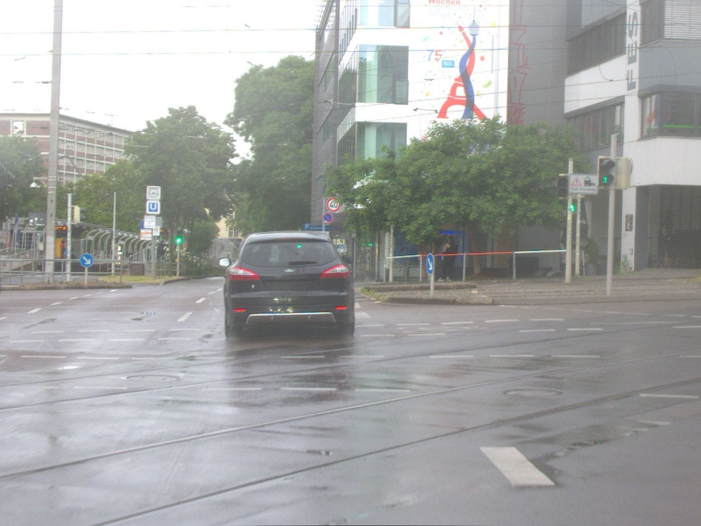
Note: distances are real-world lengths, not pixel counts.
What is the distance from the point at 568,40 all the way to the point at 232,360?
155ft

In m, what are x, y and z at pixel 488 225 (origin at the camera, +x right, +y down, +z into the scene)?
(5.17, -1.39, 56.16)

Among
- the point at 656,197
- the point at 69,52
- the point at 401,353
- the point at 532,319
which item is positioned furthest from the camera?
the point at 69,52

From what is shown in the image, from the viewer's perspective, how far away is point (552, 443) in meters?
11.1

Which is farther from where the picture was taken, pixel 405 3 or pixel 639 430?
pixel 405 3

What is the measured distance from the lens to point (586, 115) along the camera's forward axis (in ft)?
193

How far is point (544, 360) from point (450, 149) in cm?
3667

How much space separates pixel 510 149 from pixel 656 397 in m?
39.7

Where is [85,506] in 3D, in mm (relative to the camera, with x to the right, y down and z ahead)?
(-1467, 1342, 8324)

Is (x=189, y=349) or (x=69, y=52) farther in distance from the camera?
(x=69, y=52)

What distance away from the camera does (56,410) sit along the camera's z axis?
1257 cm

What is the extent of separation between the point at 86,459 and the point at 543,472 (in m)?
3.07

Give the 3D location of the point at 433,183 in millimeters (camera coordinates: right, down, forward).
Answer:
(2999, -2855, 54170)

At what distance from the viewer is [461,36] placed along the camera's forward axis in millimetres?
60764

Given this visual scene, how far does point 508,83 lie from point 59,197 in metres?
18.8

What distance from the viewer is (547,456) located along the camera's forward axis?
1043cm

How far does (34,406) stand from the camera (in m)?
13.0

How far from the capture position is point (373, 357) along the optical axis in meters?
17.5

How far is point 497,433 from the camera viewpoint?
11424 millimetres

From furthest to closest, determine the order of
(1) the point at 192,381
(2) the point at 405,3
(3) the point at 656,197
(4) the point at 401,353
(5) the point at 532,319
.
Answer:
(2) the point at 405,3, (3) the point at 656,197, (5) the point at 532,319, (4) the point at 401,353, (1) the point at 192,381

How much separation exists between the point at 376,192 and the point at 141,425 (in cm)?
4931

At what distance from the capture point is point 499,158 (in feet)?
176

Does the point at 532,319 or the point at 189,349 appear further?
the point at 532,319
